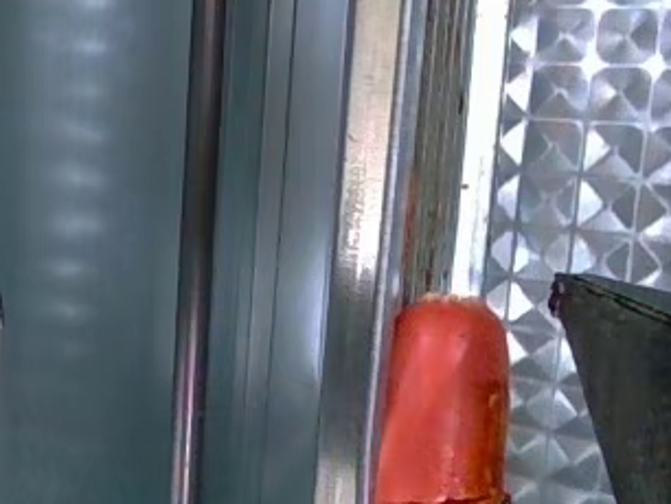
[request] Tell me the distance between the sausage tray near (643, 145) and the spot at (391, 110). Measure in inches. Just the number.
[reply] 6.8
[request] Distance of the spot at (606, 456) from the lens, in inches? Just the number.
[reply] 4.0
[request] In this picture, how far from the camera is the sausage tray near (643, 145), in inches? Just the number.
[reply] 10.2
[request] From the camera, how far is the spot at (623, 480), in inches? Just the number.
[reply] 3.7
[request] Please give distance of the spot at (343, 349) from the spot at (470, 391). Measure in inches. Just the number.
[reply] 0.7
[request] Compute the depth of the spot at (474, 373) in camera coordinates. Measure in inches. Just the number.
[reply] 4.6
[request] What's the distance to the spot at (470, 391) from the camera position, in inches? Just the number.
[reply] 4.6
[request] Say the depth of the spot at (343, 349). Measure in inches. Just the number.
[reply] 4.3
